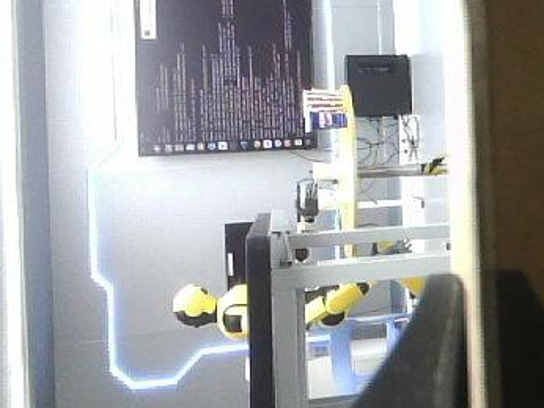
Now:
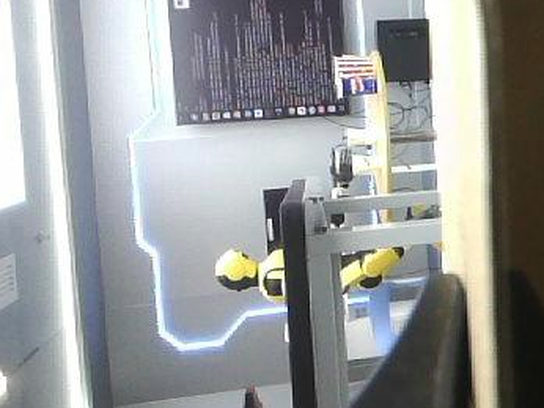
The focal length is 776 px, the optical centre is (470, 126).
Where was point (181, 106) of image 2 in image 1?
[144, 137]
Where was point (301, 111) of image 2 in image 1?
[266, 144]
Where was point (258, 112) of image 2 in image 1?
[223, 145]
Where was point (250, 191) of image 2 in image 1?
[211, 226]
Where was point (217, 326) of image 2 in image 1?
[172, 364]
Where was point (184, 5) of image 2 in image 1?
[151, 35]
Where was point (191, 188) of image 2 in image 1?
[150, 220]
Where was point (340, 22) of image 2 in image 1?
[310, 57]
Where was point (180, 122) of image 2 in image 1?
[141, 153]
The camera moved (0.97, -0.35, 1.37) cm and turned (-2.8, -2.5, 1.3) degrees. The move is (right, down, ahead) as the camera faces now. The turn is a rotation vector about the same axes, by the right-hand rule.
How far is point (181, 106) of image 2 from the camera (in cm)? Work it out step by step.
Match in image 1: (144, 137)
Lens distortion: small
With the camera's turn undone = (144, 137) rotated by (2.8, 2.5, -1.3) degrees = (183, 106)
Shift in x = 183 - 181 = 2 px, too small to triangulate
Depth ≈ 478.4 cm
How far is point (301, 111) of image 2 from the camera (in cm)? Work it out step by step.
Match in image 1: (266, 144)
Lens distortion: small
With the camera's turn undone = (266, 144) rotated by (2.8, 2.5, -1.3) degrees = (302, 110)
Shift in x = 302 - 301 = 1 px, too small to triangulate
Depth ≈ 486.2 cm
